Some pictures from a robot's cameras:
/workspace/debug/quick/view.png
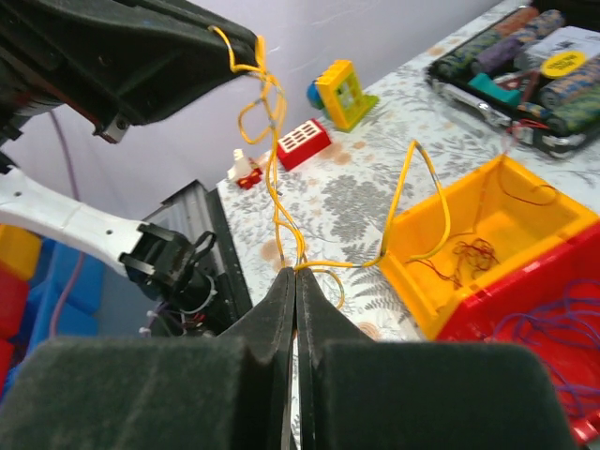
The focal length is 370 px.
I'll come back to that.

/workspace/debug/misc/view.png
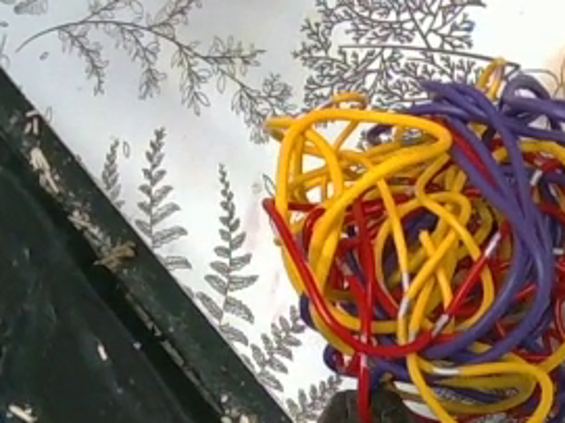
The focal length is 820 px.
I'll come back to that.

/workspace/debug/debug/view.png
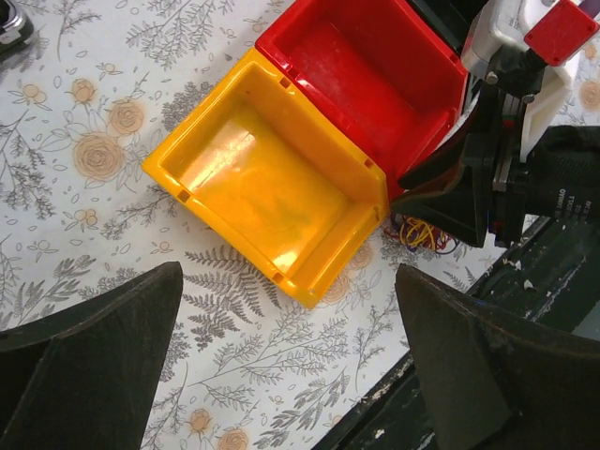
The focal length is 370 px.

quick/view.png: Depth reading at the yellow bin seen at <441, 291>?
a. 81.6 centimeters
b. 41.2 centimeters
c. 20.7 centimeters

b

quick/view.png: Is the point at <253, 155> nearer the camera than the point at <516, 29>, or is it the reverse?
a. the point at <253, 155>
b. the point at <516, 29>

b

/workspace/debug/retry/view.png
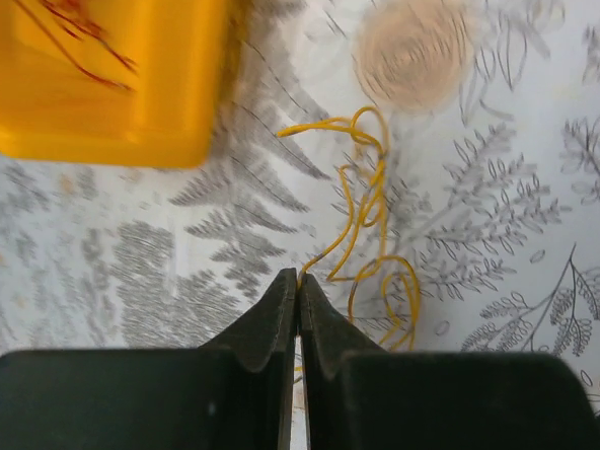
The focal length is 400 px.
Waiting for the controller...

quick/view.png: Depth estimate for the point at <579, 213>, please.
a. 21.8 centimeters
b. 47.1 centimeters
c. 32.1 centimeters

c

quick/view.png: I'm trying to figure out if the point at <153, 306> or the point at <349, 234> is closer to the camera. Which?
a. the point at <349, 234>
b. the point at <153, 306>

a

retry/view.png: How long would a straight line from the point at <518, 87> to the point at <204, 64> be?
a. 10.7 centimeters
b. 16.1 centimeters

a

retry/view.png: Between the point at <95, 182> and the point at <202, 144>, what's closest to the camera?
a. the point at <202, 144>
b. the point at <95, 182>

a

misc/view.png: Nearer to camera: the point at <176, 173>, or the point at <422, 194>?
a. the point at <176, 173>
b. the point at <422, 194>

b

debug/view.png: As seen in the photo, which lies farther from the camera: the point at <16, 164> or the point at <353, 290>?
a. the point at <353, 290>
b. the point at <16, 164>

a

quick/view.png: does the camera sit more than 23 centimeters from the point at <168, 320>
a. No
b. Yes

b

